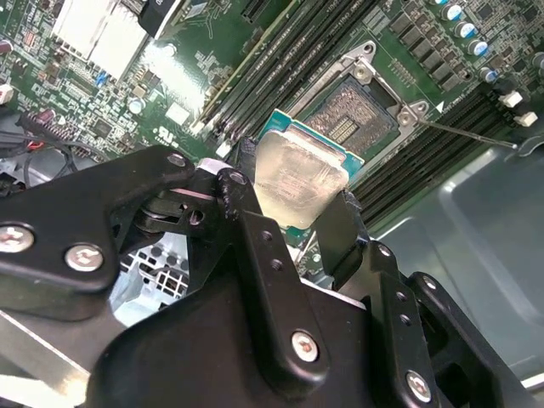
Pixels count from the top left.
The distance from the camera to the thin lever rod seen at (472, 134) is 23.6 cm.
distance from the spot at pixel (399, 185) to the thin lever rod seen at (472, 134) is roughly 6.0 cm
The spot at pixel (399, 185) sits 26.2 cm from the camera.
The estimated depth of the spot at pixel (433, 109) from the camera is 22.9 cm.
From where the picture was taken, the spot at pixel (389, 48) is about 20.8 cm away.
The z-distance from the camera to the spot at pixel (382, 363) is 7.2 cm.
